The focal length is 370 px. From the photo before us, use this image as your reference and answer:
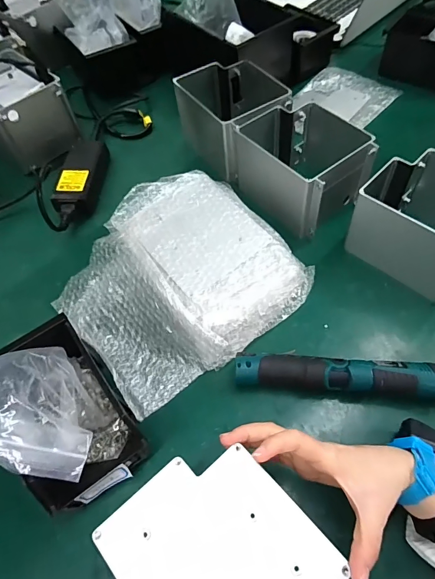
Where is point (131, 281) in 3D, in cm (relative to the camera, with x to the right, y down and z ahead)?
(-10.3, -0.8, 45.1)

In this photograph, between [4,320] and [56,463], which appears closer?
[56,463]

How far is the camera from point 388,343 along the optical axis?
439 millimetres

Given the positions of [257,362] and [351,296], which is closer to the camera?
[257,362]

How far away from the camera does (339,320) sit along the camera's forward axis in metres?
0.46

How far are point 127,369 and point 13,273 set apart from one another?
0.793 ft

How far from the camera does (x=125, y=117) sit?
2.354 feet

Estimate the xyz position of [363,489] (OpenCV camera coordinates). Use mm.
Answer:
(113, 155, 262)

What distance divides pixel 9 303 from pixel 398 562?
1.810ft

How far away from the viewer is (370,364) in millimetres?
388

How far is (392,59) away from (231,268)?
58.3 cm

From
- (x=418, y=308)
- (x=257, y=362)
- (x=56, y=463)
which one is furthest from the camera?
(x=418, y=308)

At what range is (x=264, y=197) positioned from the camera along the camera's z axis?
22.55 inches

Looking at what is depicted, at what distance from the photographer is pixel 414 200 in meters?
0.58

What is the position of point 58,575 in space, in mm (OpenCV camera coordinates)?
(-152, 275, 335)

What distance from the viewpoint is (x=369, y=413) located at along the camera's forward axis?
0.40 meters

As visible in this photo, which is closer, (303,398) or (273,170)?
(303,398)

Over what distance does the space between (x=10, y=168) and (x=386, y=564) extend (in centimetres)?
78.0

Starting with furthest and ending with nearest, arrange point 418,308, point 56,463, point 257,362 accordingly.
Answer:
1. point 418,308
2. point 257,362
3. point 56,463

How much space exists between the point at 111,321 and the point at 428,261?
1.324 ft

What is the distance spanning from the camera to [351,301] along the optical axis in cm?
47.9

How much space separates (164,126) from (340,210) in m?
0.38

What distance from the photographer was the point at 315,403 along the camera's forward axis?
0.40m
